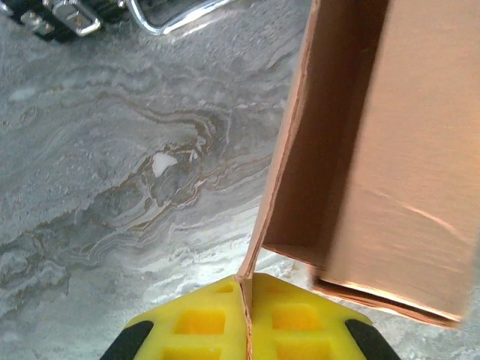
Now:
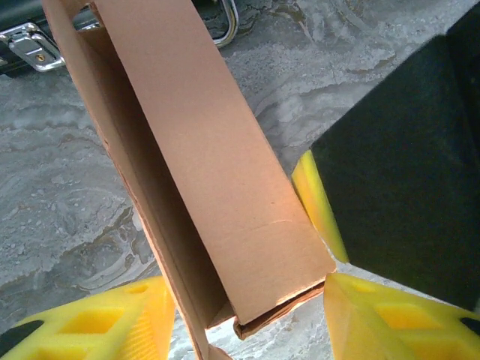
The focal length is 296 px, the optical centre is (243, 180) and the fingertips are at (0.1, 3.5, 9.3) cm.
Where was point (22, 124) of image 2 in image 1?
[68, 84]
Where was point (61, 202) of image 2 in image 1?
[96, 151]
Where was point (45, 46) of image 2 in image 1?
[81, 10]
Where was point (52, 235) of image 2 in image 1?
[89, 179]
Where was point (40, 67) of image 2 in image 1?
[79, 32]
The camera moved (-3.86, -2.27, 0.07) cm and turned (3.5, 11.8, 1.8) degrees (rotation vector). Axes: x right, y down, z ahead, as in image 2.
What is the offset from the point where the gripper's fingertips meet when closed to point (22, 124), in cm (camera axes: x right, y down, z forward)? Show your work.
Same point in image 1: (68, 84)
Lens distortion: small
Without the rotation = (68, 84) rotated by (-3.5, -11.8, -1.8) degrees = (-26, 97)
Parallax in x = -26 − 22 = -48 px
Pixels from centre = -26 − 243 = -269 px
Depth = (focal length × move right − pixels from centre × move ahead) ÷ parallax = (296 × (-3.86) − (-269) × 0.07) ÷ (-48) = (-1142.56 − (-18.83)) ÷ (-48) = -1123.73 ÷ (-48) = 23.4 cm
Right of the camera ≈ -17.8 cm
Down from the camera ≈ -4.5 cm
Offset = (right, down, depth) − fingertips = (-17.8, -4.5, 23.4) − (0.1, 3.5, 9.3) = (-17.9, -8.0, 14.1) cm
Between the fingers? no
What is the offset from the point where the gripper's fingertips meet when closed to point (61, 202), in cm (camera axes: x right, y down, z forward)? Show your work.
Same point in image 1: (96, 151)
Lens distortion: small
Without the rotation = (96, 151) rotated by (-3.5, -11.8, -1.8) degrees = (10, 173)
Parallax in x = 10 − 61 = -51 px
Pixels from centre = 10 − 243 = -233 px
Depth = (focal length × move right − pixels from centre × move ahead) ÷ parallax = (296 × (-3.86) − (-233) × 0.07) ÷ (-51) = (-1142.56 − (-16.31)) ÷ (-51) = -1126.25 ÷ (-51) = 22.1 cm
Right of the camera ≈ -13.8 cm
Down from the camera ≈ 1.7 cm
Offset = (right, down, depth) − fingertips = (-13.8, 1.7, 22.1) − (0.1, 3.5, 9.3) = (-13.9, -1.8, 12.8) cm
Between the fingers? no
